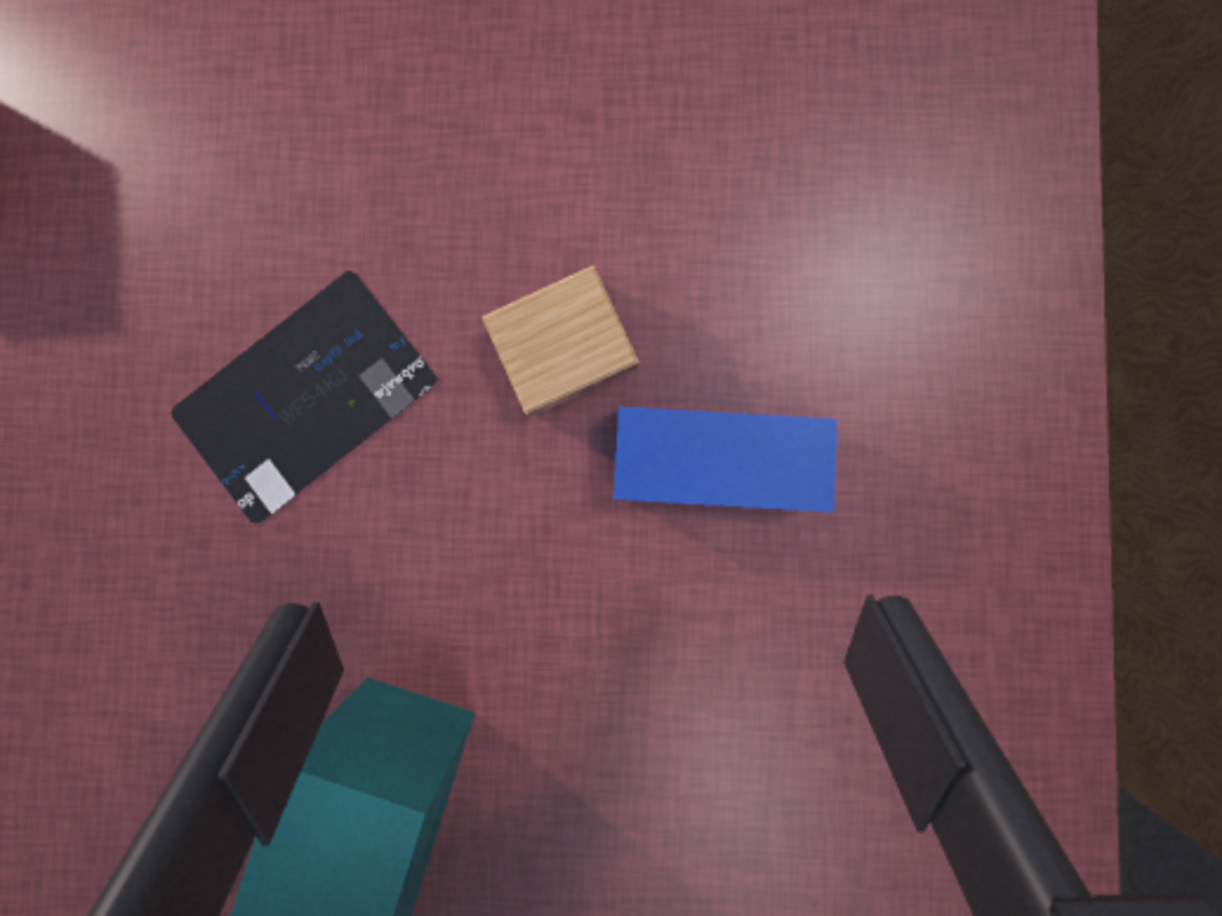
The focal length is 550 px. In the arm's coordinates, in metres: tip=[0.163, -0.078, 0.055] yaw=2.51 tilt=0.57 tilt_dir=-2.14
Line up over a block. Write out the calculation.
Block: pixel (726, 460)
Where the gripper would land: (604, 547)
Offset right in the image ≈ 0.040 m
Offset up in the image ≈ 0.032 m
Image right, in the arm's axes = (cos(yaw), sin(yaw)) = (cos(2.51), sin(2.51)) = (-0.807, 0.590)
Image up, in the arm's axes = (-sin(yaw), cos(yaw)) = (-0.590, -0.807)
Move = offset right · image right + offset up · image up = 0.040 · (-0.807, 0.590) + 0.032 · (-0.590, -0.807) = (-0.051, -0.002) m
Target = tip + move = (0.163, -0.078) + (-0.051, -0.002) = (0.112, -0.080) m
Distance to move = √((-0.051)² + (-0.002)²) = 0.051 m
Lined up before moving (within 0.02 m)? 0.051 ≥ 0.02, so no
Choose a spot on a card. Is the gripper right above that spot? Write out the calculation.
Card: pixel (302, 396)
Where the gripper would land: (604, 547)
Offset right in the image ≈ -0.112 m
Offset up in the image ≈ 0.055 m
Image right, in the arm's axes = (cos(yaw), sin(yaw)) = (cos(2.51), sin(2.51)) = (-0.807, 0.590)
Image up, in the arm's axes = (-sin(yaw), cos(yaw)) = (-0.590, -0.807)
Move = offset right · image right + offset up · image up = -0.112 · (-0.807, 0.590) + 0.055 · (-0.590, -0.807) = (0.058, -0.110) m
Target = tip + move = (0.163, -0.078) + (0.058, -0.110) = (0.221, -0.188) m
Distance to move = √(0.058² + (-0.110)²) = 0.124 m
Lined up (within 0.02 m)? 0.124 ≥ 0.02, so no
